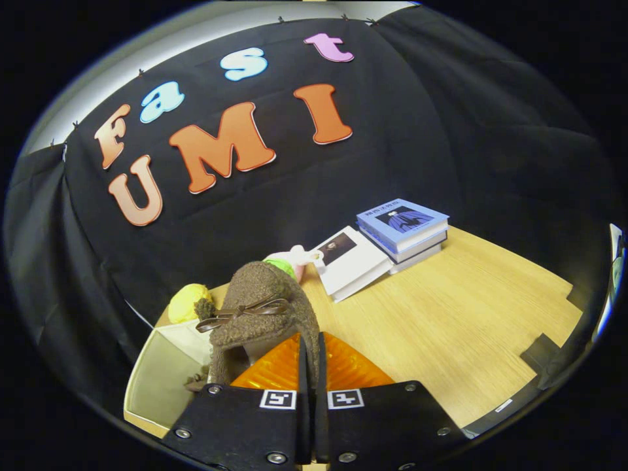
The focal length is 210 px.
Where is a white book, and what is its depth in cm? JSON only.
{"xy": [352, 263], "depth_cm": 50.6}
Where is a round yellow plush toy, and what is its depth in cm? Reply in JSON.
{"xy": [192, 292], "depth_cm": 60.5}
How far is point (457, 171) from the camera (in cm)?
76.4
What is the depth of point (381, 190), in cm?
82.3
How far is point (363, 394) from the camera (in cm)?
6.2
